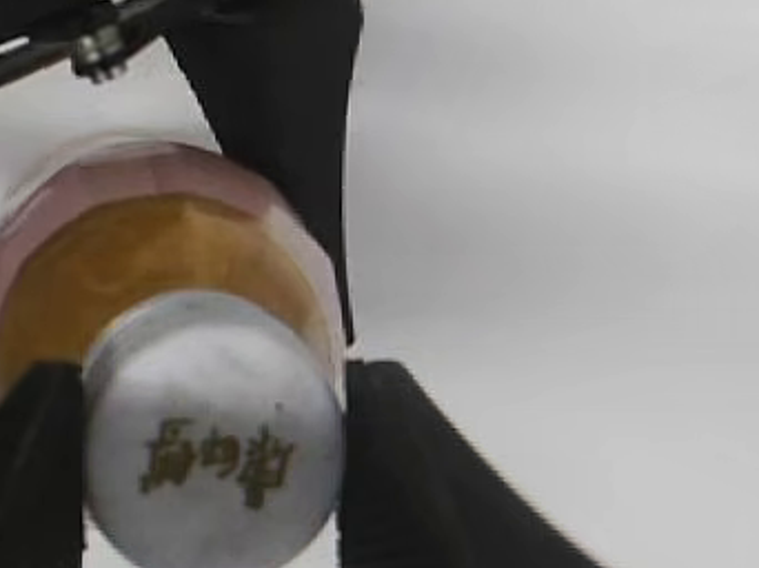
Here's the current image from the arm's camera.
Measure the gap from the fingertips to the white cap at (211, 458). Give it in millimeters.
About 10 millimetres
